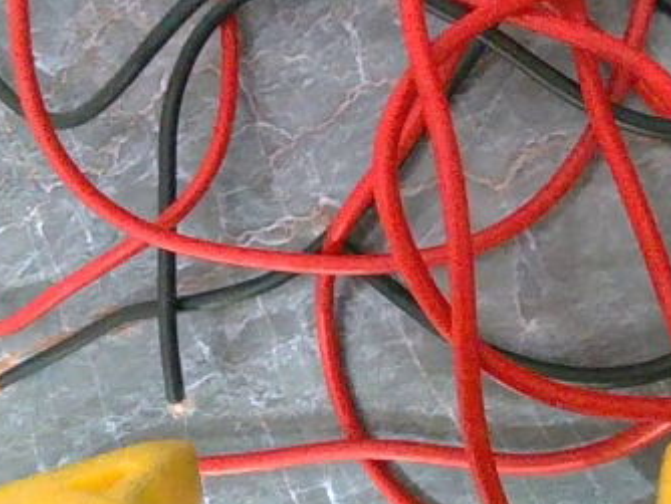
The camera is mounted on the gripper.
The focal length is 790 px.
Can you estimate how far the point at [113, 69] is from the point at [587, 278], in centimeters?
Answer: around 10.6 cm
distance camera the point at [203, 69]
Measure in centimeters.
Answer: around 15.6 cm
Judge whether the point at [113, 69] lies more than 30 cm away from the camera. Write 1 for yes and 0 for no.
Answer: 0
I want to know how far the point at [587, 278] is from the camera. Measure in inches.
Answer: around 4.8 in
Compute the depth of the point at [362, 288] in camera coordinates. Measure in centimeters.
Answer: around 14.1 cm
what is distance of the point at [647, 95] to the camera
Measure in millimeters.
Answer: around 114 mm
